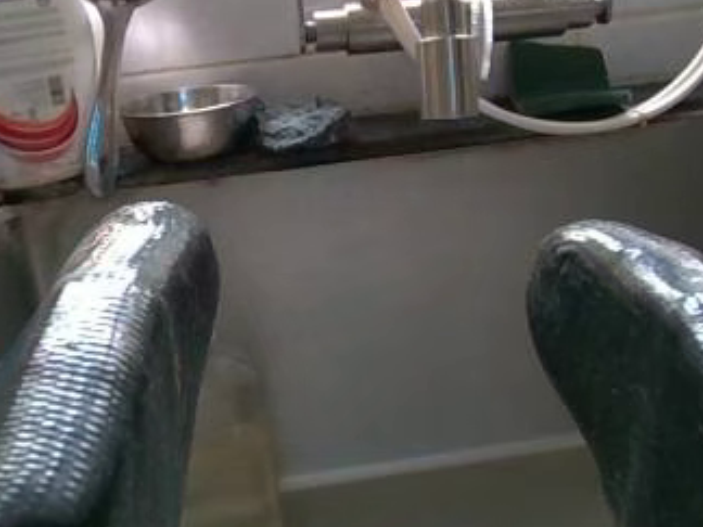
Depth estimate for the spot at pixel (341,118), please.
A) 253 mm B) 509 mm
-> B
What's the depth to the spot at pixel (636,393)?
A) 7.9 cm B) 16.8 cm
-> A
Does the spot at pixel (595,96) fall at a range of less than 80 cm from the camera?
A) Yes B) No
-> A
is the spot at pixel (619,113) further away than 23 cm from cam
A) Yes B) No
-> A
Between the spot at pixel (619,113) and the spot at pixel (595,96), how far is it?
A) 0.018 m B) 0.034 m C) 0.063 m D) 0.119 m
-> A
